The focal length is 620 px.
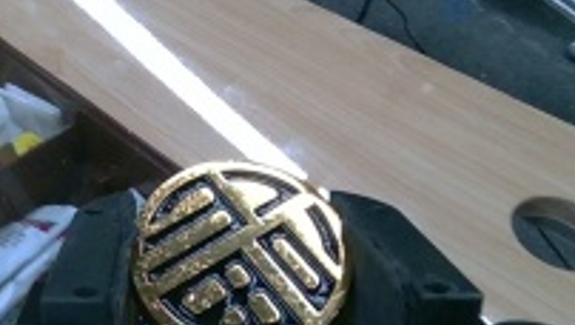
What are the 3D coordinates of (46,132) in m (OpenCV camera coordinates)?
(-0.126, -0.016, 0.310)

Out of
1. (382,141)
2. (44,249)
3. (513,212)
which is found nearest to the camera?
(44,249)

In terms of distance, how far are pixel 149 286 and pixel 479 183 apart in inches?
12.14

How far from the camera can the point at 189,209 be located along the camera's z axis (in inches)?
3.79

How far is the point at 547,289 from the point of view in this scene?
32.3 cm

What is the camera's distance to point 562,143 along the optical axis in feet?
1.316

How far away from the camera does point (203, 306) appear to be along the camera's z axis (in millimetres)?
87

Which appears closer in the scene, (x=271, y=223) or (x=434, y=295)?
(x=434, y=295)

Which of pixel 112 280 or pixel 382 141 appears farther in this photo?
pixel 382 141

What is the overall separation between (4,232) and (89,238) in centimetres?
20.8

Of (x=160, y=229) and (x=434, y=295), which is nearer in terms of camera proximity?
(x=434, y=295)

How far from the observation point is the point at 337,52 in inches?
17.57

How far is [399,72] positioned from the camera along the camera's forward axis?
1.434 feet

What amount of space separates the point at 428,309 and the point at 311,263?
22mm

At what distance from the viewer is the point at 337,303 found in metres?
0.088

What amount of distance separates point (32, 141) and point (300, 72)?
0.189m

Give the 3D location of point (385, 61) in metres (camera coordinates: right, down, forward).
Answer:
(0.064, -0.068, 0.444)

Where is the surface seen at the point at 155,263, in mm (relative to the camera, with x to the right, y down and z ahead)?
(-20, 15, 90)

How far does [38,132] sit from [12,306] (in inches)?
4.46

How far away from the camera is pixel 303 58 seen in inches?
17.23

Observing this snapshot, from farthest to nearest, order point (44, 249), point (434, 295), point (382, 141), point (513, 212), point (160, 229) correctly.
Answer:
point (382, 141) → point (513, 212) → point (44, 249) → point (160, 229) → point (434, 295)

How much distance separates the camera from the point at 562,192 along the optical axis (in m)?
0.372
